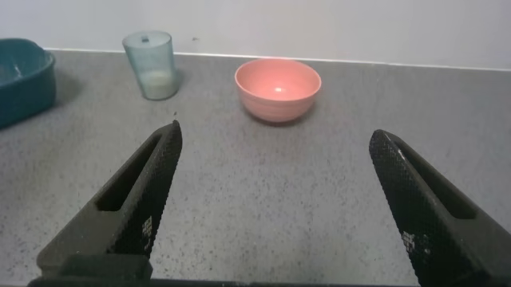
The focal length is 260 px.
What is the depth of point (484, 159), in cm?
41.5
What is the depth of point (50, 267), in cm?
6.1
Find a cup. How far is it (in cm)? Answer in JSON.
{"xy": [150, 64], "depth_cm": 45.3}
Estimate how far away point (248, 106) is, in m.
0.44
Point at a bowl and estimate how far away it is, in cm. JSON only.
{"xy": [278, 88], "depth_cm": 51.4}
